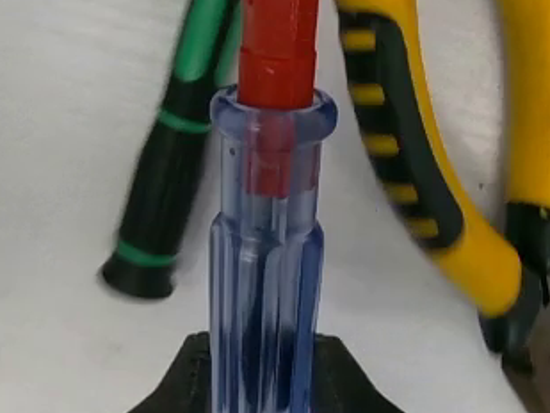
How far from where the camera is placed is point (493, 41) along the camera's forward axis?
15.4 centimetres

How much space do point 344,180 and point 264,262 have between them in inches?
2.26

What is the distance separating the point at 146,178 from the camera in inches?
6.45

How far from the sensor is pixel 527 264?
0.535 ft

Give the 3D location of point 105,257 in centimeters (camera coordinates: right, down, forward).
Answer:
(-4.5, 1.4, 18.8)

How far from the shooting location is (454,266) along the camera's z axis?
0.15m

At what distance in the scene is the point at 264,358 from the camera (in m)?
0.13

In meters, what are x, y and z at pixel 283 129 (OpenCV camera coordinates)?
(0.001, -0.012, 0.109)

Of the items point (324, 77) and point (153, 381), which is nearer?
point (324, 77)

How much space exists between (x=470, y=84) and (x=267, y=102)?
6.7cm

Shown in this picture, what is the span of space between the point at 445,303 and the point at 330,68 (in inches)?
2.71

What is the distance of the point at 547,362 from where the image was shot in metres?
0.18

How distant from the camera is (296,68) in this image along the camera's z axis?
0.11 m

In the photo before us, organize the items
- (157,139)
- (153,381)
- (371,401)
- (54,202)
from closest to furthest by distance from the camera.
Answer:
1. (371,401)
2. (157,139)
3. (54,202)
4. (153,381)

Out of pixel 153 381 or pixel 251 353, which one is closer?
pixel 251 353

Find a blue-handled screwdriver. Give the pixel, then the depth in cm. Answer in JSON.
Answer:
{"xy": [266, 260], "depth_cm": 11.9}

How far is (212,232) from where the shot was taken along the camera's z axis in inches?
4.89
